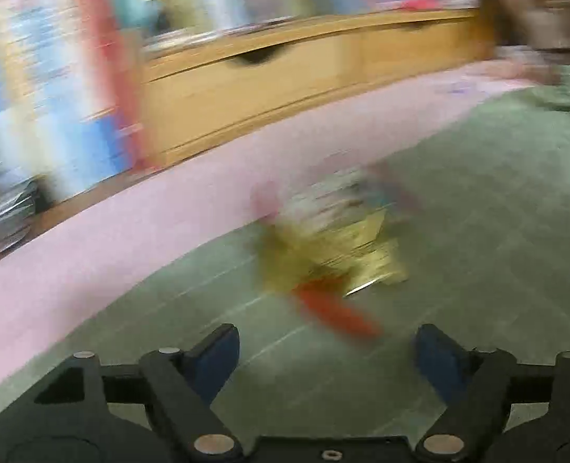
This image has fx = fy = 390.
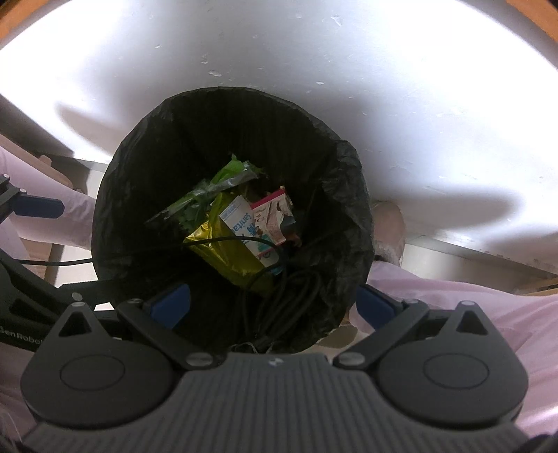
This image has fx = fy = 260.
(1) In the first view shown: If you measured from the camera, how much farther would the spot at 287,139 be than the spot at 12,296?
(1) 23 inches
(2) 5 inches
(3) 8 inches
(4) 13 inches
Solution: 2
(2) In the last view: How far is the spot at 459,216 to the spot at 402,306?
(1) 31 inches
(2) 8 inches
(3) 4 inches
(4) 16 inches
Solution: 4
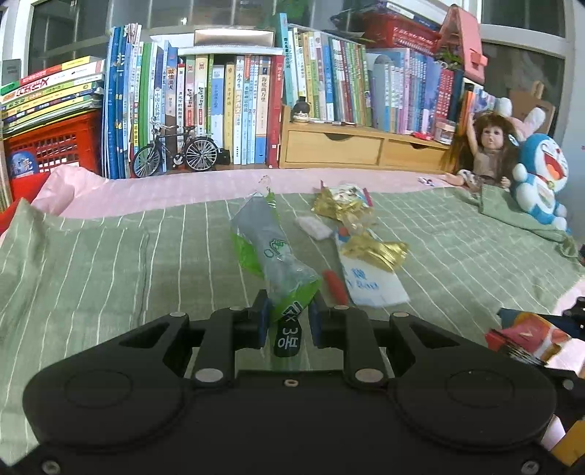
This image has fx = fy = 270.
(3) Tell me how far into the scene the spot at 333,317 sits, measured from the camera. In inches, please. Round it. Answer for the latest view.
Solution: 4 inches
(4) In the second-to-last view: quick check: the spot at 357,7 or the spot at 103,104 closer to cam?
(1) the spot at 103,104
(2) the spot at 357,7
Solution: 2
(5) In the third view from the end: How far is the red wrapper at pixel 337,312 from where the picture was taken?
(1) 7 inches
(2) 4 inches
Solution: 1
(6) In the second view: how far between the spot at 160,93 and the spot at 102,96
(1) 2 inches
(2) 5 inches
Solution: 2
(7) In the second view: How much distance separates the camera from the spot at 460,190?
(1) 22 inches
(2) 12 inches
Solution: 2
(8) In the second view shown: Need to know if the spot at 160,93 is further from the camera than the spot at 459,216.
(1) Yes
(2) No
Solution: 2
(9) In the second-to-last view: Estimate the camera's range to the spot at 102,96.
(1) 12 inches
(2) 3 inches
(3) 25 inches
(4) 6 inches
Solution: 1
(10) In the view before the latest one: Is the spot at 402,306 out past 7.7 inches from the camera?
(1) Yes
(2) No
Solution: 2
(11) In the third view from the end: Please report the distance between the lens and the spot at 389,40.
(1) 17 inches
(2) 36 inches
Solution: 1
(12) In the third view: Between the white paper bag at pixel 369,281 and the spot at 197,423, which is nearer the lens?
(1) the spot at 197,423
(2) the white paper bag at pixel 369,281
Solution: 1
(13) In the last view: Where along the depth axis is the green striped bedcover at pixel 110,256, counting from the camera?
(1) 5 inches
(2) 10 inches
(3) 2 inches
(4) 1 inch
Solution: 2
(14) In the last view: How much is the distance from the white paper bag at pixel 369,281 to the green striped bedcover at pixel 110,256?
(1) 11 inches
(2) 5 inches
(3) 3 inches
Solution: 1
